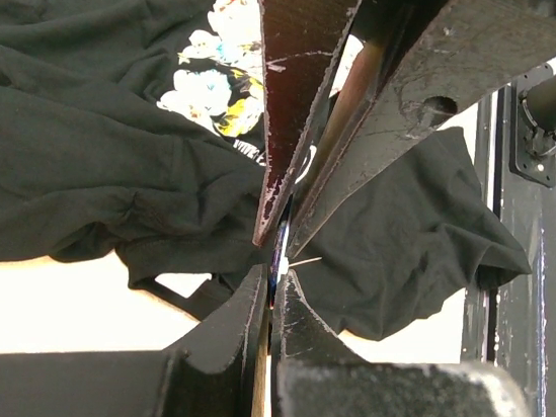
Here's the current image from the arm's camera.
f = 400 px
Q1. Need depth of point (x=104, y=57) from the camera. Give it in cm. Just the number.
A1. 31.3

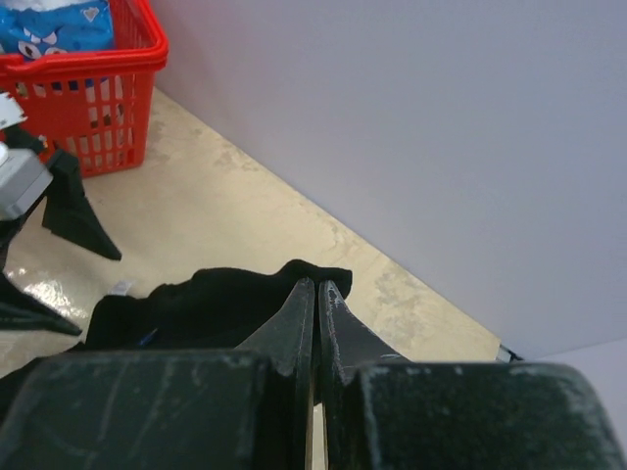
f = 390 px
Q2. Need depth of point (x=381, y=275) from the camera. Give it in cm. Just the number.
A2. 66.8

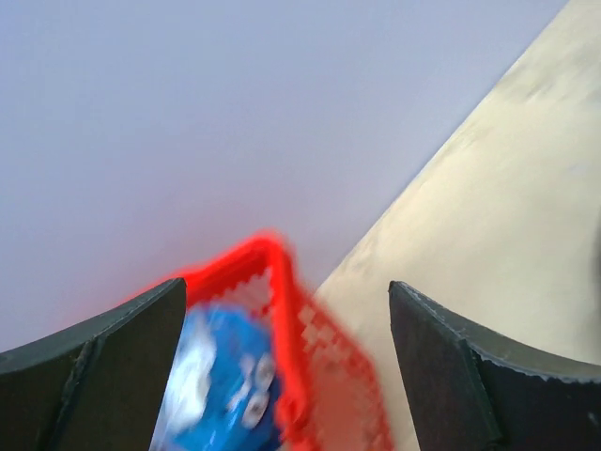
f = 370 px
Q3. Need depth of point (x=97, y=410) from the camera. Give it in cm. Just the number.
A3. 8.4

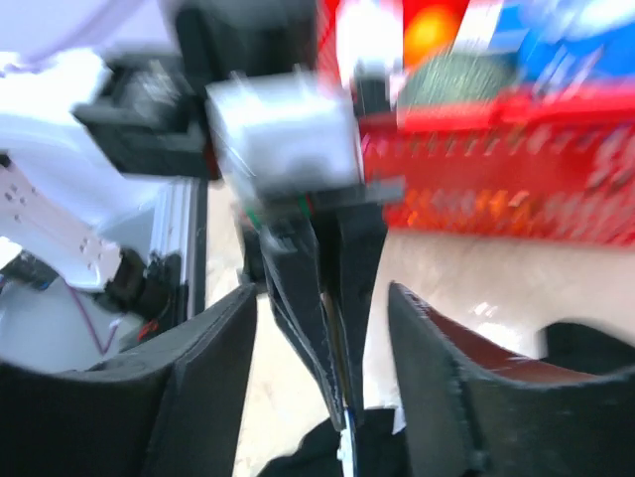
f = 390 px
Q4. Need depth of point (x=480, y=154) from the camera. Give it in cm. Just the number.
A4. 31.3

